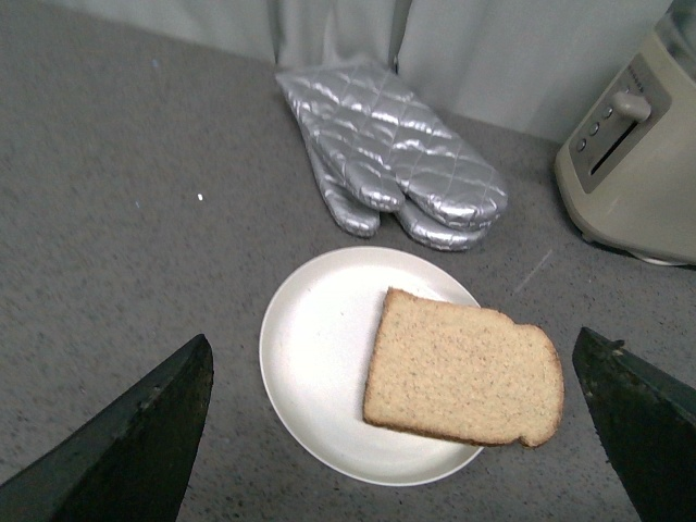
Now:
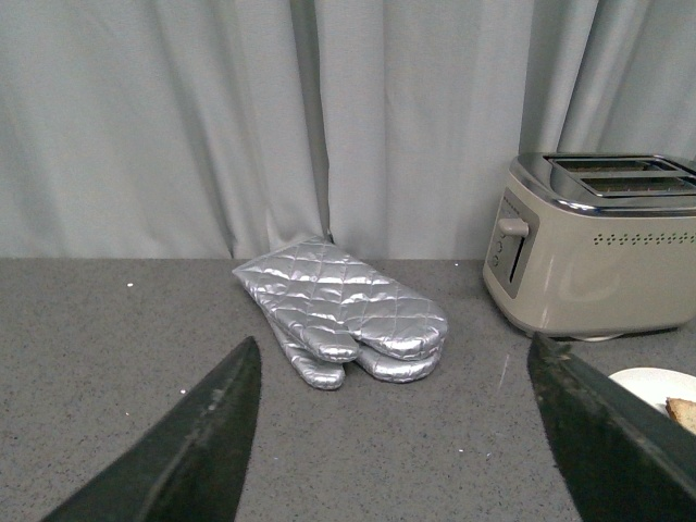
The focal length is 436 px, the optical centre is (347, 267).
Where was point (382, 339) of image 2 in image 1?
[431, 198]
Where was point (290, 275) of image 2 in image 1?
[341, 99]
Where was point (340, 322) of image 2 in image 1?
[387, 167]
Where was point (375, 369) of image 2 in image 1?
[414, 227]
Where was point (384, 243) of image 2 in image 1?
[454, 91]
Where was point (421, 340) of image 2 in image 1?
[475, 210]
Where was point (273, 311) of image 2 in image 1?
[315, 134]
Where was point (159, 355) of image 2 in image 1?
[179, 150]
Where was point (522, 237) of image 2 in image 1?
[635, 122]
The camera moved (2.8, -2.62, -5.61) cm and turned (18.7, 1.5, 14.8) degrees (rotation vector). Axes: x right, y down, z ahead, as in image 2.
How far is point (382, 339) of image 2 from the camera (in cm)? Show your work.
Match in image 1: (431, 198)
Lens distortion: small
With the camera's turn undone = (431, 198) rotated by (-18.7, -1.5, -14.8) degrees = (417, 322)
Disparity in x = 417 − 382 = 35 px
Pixels from centre = 417 − 347 = 70 px
Depth = (focal length × move right − pixels from centre × move ahead) ÷ disparity = (436 × 2.8 − 70 × (-5.61)) ÷ 35 = (1220.8 − (-392.7)) ÷ 35 = 1613.5 ÷ 35 = 46.1 cm
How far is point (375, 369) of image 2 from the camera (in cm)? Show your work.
Match in image 1: (414, 227)
Lens distortion: small
With the camera's turn undone = (414, 227) rotated by (-18.7, -1.5, -14.8) degrees = (409, 355)
Disparity in x = 409 − 375 = 34 px
Pixels from centre = 409 − 347 = 62 px
Depth = (focal length × move right − pixels from centre × move ahead) ÷ disparity = (436 × 2.8 − 62 × (-5.61)) ÷ 34 = (1220.8 − (-347.82)) ÷ 34 = 1568.62 ÷ 34 = 46.1 cm
